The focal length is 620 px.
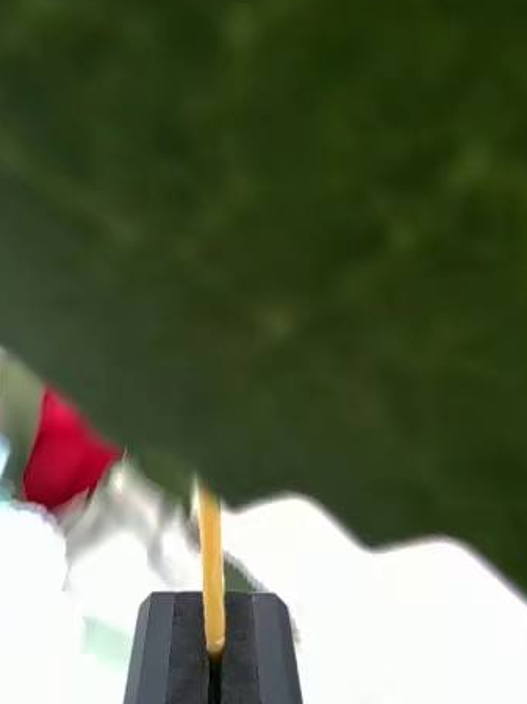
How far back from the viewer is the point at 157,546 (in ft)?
1.16

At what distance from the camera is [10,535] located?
217mm

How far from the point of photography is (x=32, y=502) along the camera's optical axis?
30.2cm

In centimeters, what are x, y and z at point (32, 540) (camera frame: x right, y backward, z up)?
(-8.3, -22.0, -6.7)

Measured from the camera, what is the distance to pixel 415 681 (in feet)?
1.27

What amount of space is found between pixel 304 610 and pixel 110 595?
0.12m

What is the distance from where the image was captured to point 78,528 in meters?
0.33

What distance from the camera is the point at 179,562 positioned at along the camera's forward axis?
35.4 cm

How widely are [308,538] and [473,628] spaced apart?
134mm

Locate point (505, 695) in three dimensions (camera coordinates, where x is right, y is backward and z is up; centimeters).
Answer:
(15.4, -41.9, -21.9)

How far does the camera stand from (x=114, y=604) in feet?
1.04

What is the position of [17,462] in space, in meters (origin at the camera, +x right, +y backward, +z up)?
(-0.114, -0.282, -0.051)

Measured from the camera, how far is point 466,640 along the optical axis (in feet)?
1.43

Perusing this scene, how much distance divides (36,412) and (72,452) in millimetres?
28

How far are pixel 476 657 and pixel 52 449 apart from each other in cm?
31.6

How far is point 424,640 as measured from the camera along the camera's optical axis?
414 mm
